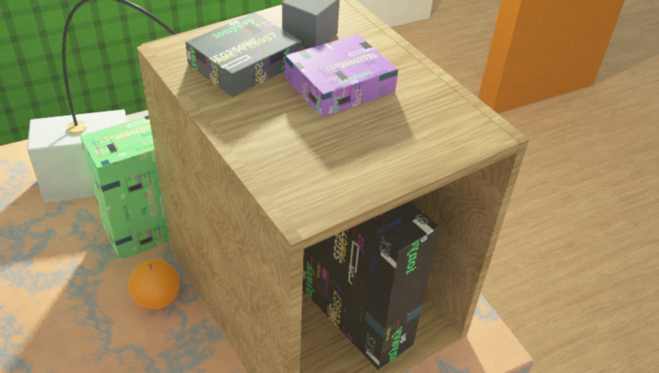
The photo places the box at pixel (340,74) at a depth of 67.5cm.
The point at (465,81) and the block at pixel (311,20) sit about 205.7cm from each other.
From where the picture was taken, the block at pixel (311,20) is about 72.7cm away.
